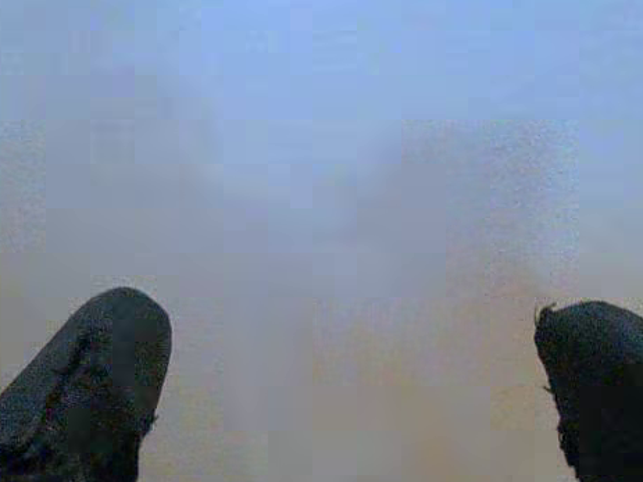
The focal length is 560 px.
Prompt: What's the range from the camera to point (554, 357)? Answer in cm. No need to be exact. Digits only.
Response: 10

Prompt: Point (6, 407) is how far from the camera? Answer in cm. No need to be exact. Digits only.
Response: 7

Prompt: Looking at this photo, what's the depth of point (124, 354)? Answer in cm. No need to be exact. Digits only.
Response: 8

Prompt: Please report the distance between the lens and point (577, 317). Answer in cm. No need to be exact. Digits only.
Response: 10

